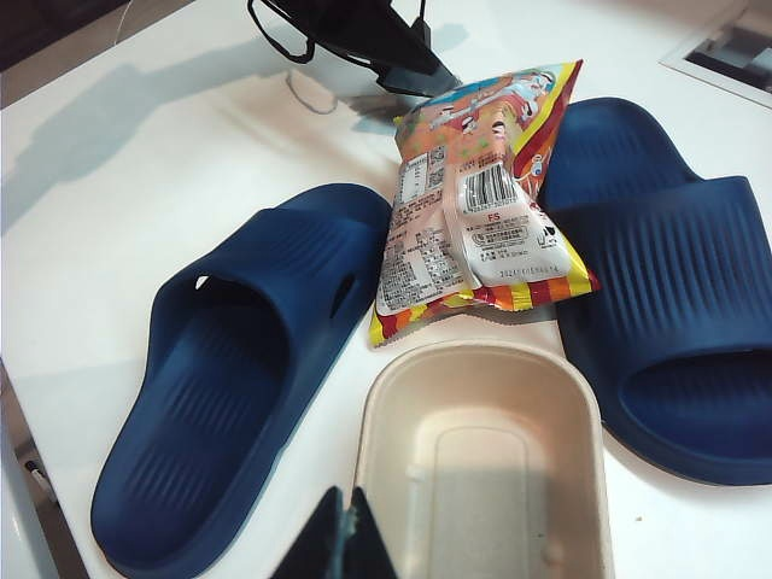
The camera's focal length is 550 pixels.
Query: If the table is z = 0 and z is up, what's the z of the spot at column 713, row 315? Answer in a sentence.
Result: The spot at column 713, row 315 is 2.2 in above the table.
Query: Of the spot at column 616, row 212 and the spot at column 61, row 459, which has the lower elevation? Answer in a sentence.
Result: The one that's lower is the spot at column 61, row 459.
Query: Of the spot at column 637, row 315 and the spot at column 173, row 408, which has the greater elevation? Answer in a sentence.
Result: Of the spot at column 637, row 315 and the spot at column 173, row 408, the spot at column 637, row 315 is higher.
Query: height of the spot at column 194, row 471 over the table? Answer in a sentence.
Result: Relative to the table, the height of the spot at column 194, row 471 is 0.9 in.
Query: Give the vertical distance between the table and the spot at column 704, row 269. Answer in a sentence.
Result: Relative to the table, the height of the spot at column 704, row 269 is 2.5 in.
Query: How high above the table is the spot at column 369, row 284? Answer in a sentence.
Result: Measured up from the table, the spot at column 369, row 284 is at 0.6 in.
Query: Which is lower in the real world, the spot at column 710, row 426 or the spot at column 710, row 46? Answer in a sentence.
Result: Of the spot at column 710, row 426 and the spot at column 710, row 46, the spot at column 710, row 46 is lower.
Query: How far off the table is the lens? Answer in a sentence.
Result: The camera is 12.2 in above the table.
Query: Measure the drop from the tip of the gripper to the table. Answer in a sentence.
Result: The fingertips are 8.4 in off the table.
